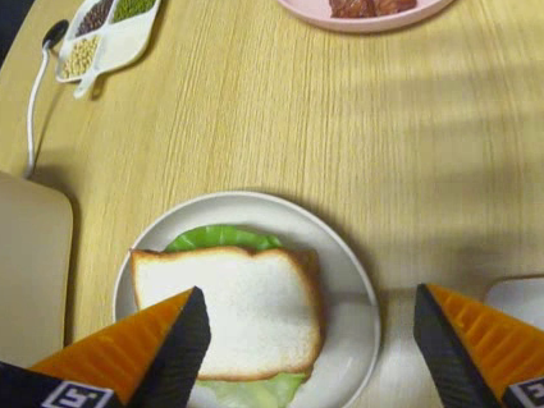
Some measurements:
1. What distance separates point (46,264) from point (261,385)?
(A) 5.5 inches (B) 14.8 inches (C) 9.0 inches (D) 3.4 inches
(C) 9.0 inches
2. Say which is more distant from the camera: point (88,266) or point (9,191).
(A) point (88,266) (B) point (9,191)
(A) point (88,266)
3. Tell which is farther away: point (46,264) or point (449,86).
(A) point (46,264) (B) point (449,86)
(A) point (46,264)
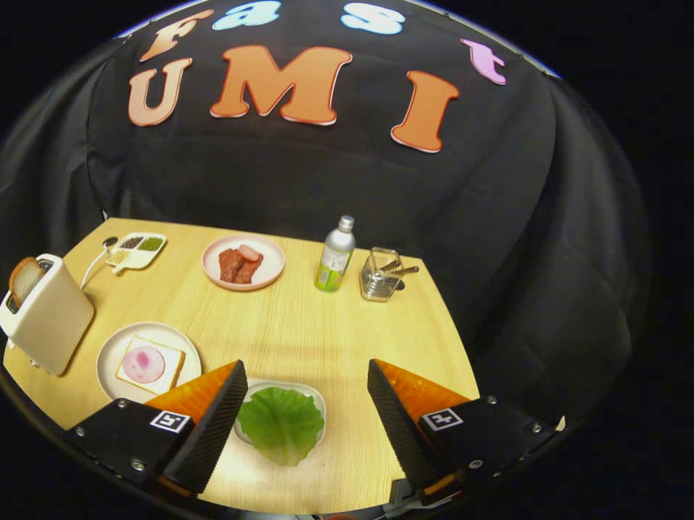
4. What distance separates point (317,313) from point (152,239)?
(A) 21.0 inches (B) 13.4 inches (C) 8.6 inches
(A) 21.0 inches
5. Say which is more distant from the camera: point (258,248) or point (317,313).
(A) point (317,313) (B) point (258,248)
(B) point (258,248)
6. Tell which is farther away: point (479,326) or point (395,309).
(A) point (395,309) (B) point (479,326)
(B) point (479,326)
